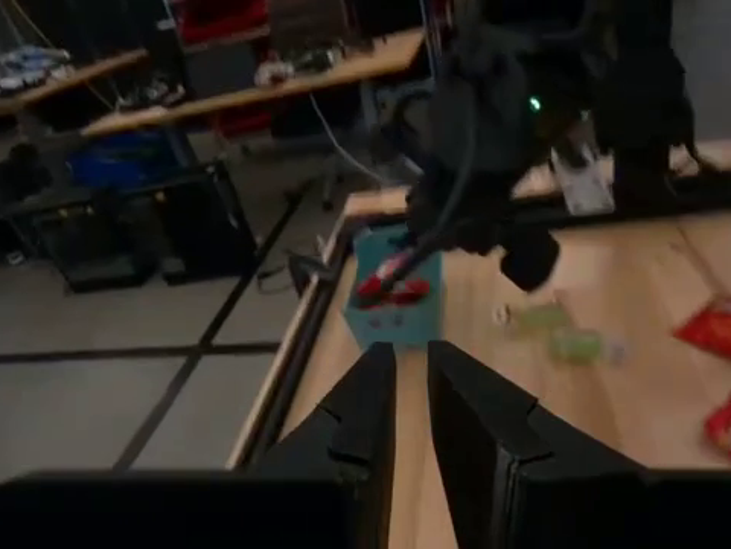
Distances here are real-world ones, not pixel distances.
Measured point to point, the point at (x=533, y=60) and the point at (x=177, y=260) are 2.44 m apart.
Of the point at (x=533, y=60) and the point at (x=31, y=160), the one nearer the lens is the point at (x=533, y=60).
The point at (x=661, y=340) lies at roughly 0.42 m from the camera.
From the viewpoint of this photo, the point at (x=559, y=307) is 0.48 m away.
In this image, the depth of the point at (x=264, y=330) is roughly 2.01 m.
